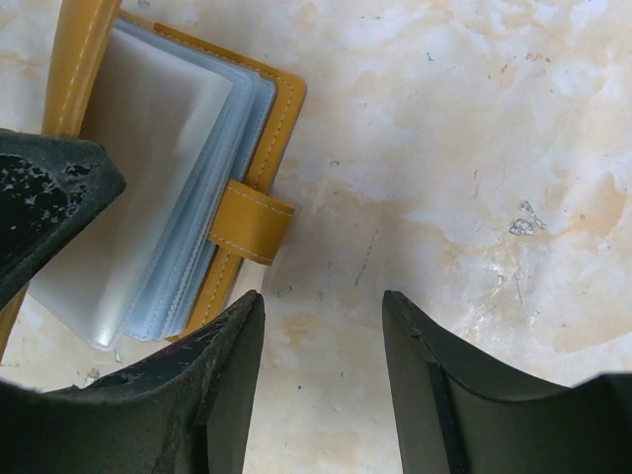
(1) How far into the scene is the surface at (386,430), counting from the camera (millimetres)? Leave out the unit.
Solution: 156
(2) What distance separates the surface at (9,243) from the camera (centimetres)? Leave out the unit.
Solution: 8.2
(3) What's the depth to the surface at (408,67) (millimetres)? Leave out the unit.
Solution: 144
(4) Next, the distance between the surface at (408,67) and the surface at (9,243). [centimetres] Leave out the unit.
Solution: 12.3
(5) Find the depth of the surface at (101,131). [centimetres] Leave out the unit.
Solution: 13.4
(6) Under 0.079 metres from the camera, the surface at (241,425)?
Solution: no
